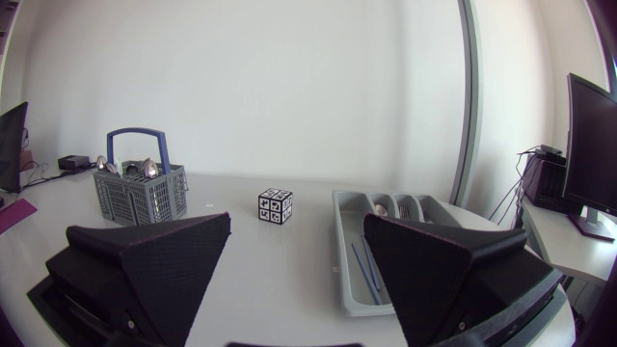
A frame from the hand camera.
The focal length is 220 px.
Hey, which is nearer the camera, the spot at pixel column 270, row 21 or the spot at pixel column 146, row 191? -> The spot at pixel column 146, row 191.
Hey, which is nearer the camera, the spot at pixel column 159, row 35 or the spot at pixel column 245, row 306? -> The spot at pixel column 245, row 306.
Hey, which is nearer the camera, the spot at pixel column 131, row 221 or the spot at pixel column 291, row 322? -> The spot at pixel column 291, row 322.
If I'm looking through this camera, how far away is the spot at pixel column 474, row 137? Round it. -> 52cm.
